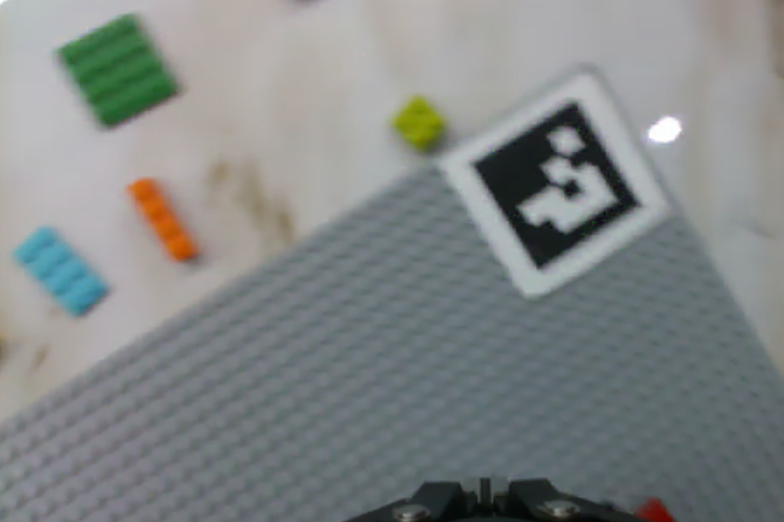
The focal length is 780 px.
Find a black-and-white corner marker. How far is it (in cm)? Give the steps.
Location: (551, 177)
Edge pixels: (483, 233), (634, 138)
Size in pixels = √((634 − 483)² + (233 − 138)²) = 178 px
Actual size ≈ 7.1 cm
Depth = focal length × actual size / size in pixels = 780 × 7.1 / 178 = 31.1 cm
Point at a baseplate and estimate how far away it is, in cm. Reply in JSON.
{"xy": [369, 375], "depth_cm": 30.5}
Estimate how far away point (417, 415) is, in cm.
30.7
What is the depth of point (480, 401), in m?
0.309
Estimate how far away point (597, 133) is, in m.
0.310
